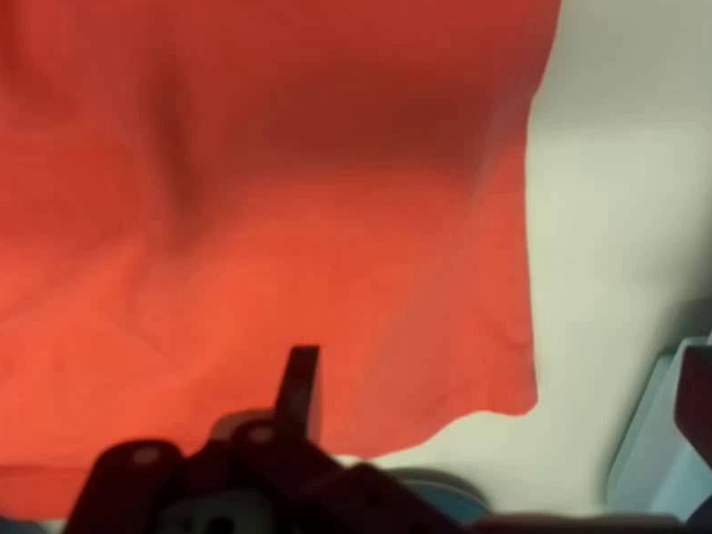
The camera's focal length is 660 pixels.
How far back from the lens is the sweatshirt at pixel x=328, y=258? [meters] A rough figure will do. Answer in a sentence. Looking through the camera, the sweatshirt at pixel x=328, y=258 is about 0.21 meters away.
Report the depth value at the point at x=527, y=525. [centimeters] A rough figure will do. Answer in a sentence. Seen from the camera, the point at x=527, y=525 lies at a depth of 9 centimeters.
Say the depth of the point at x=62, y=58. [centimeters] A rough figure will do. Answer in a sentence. The range from the camera to the point at x=62, y=58 is 16 centimeters.
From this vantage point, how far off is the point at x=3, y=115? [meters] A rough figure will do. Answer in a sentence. The point at x=3, y=115 lies at roughly 0.16 meters from the camera.
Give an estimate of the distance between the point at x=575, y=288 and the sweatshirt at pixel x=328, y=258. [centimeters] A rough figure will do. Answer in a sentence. The straight-line distance between the point at x=575, y=288 and the sweatshirt at pixel x=328, y=258 is 11 centimeters.
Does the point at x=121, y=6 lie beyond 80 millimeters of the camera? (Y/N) Y
